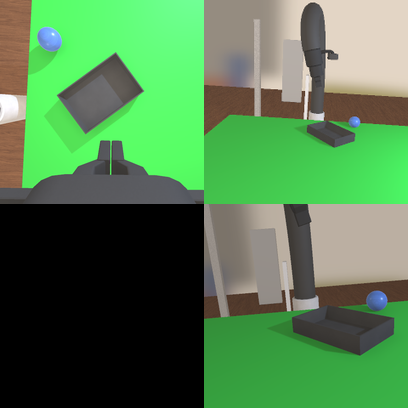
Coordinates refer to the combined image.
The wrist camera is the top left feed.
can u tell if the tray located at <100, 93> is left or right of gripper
left
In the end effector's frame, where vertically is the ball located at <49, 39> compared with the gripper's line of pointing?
0.143 meters up
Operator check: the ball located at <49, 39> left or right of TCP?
left
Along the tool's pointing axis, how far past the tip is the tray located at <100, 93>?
0.240 meters
